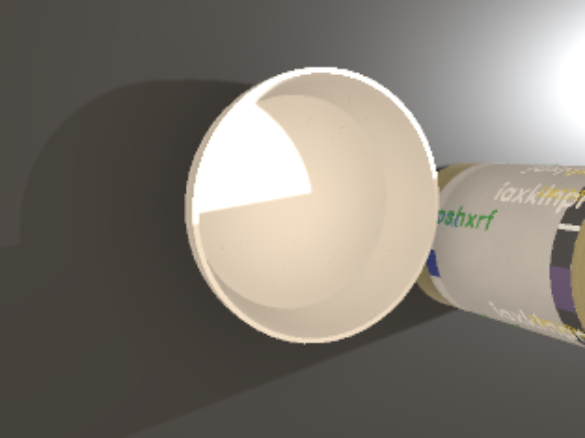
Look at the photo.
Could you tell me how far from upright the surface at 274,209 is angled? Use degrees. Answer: 90
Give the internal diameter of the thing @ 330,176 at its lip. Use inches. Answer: 3.9
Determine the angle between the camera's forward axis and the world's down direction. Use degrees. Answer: 27
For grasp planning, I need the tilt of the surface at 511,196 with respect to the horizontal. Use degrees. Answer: 90
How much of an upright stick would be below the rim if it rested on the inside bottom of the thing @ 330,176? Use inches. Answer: 1.0
